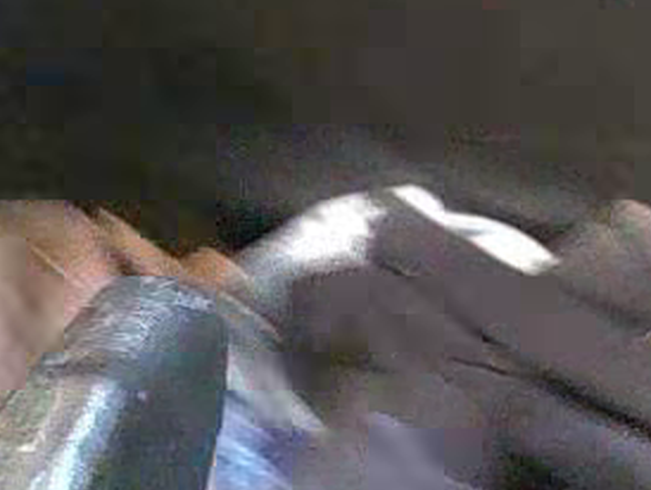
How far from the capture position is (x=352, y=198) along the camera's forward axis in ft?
1.168

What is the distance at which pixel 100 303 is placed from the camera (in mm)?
91

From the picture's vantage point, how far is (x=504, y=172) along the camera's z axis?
0.334m

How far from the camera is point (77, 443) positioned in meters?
0.067

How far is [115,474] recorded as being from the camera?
0.068m

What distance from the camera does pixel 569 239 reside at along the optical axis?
328mm

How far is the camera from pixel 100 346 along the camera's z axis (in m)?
0.079

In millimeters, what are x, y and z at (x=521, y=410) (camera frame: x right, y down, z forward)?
(56, 47, 273)

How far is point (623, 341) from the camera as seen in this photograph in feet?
0.897

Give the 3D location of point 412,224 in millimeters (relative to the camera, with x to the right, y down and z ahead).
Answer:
(30, -7, 330)

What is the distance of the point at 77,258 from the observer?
11.50 inches
